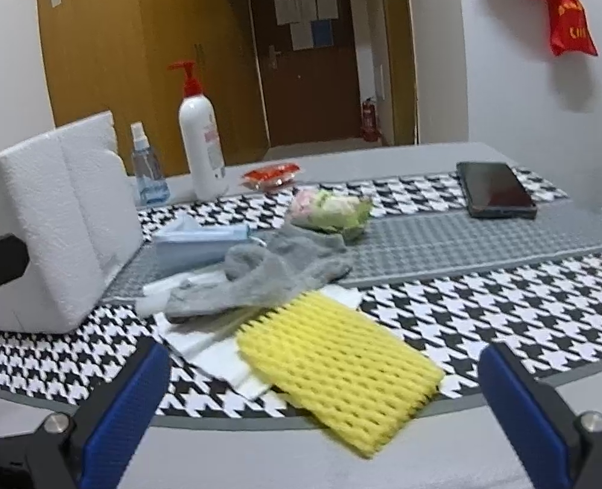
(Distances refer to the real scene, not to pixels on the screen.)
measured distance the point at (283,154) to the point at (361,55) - 136 cm
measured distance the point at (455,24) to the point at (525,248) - 131 cm
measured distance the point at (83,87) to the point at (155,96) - 39 cm
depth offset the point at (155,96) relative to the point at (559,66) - 33 cm
